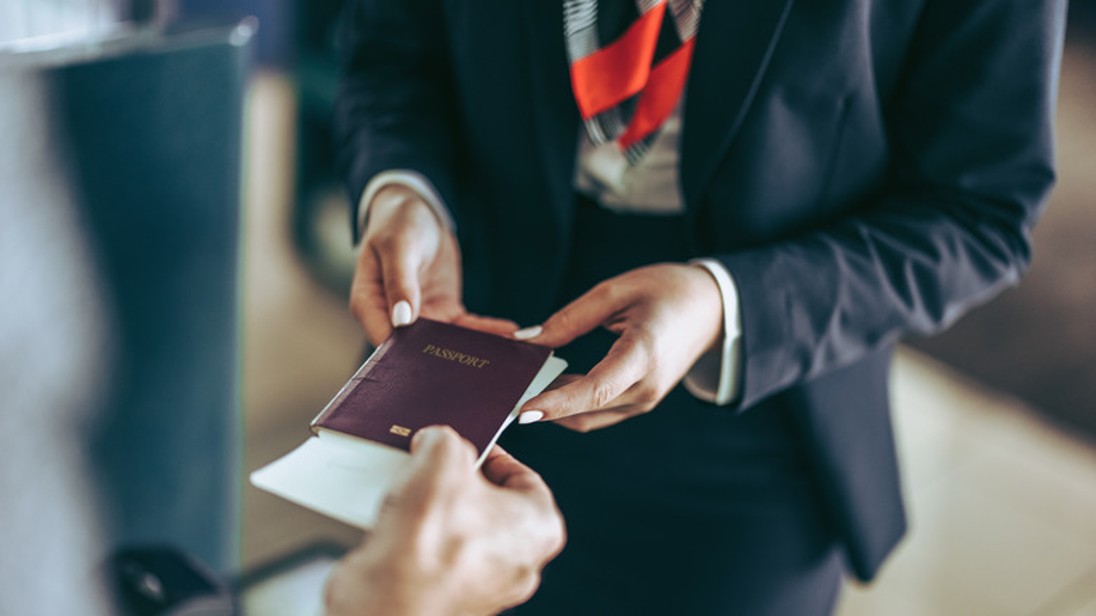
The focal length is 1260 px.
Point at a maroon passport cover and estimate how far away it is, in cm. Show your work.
Pixel: (436, 386)
Edges: (312, 422), (551, 352)
Span in the image = √((551 − 312)² + (422 − 352)²) = 249 px
Real span ≈ 13.0 cm
Distance = focal length × real span / span in the image = 1260 × 13.0 / 249 = 65.8 cm
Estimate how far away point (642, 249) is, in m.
0.84
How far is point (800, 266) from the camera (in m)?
0.78
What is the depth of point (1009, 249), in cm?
83.7
